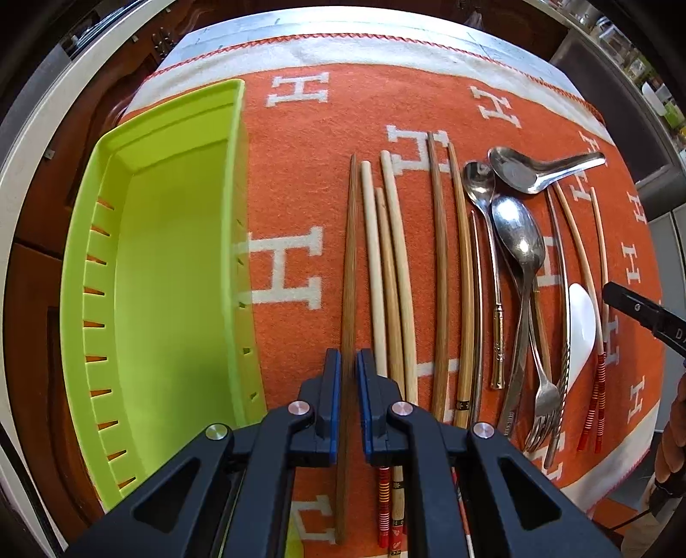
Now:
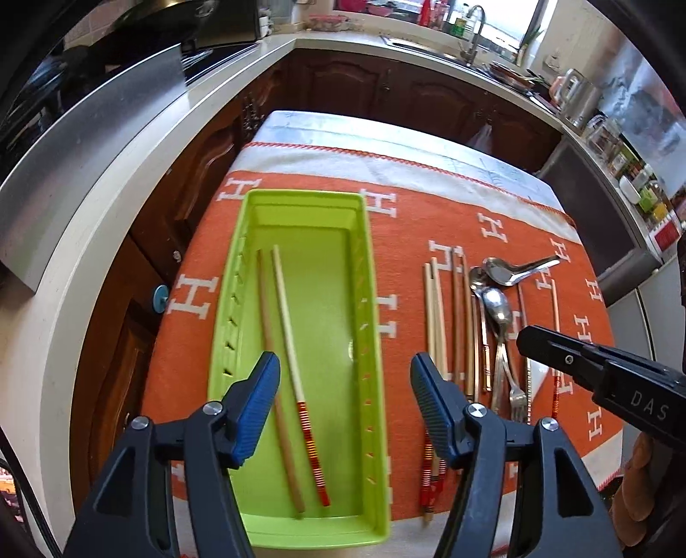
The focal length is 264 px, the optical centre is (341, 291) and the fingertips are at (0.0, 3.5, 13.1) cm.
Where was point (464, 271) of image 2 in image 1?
[454, 170]
